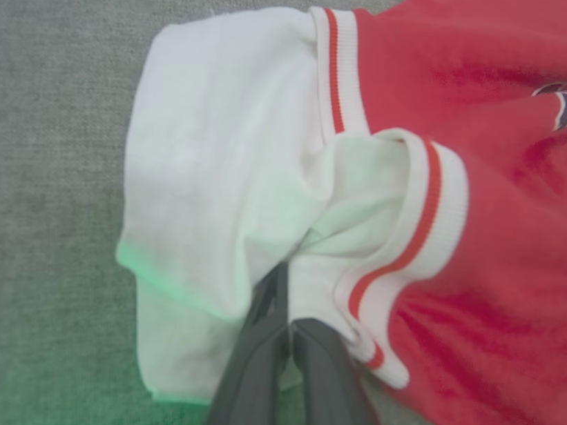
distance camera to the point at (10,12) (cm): 11.7
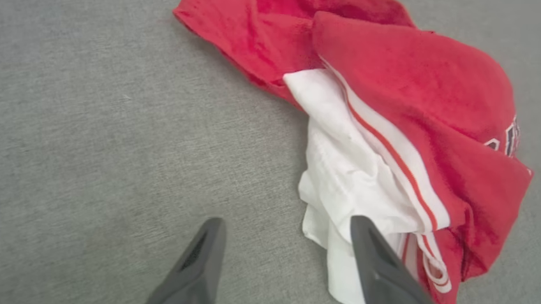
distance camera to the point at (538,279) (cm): 22.8
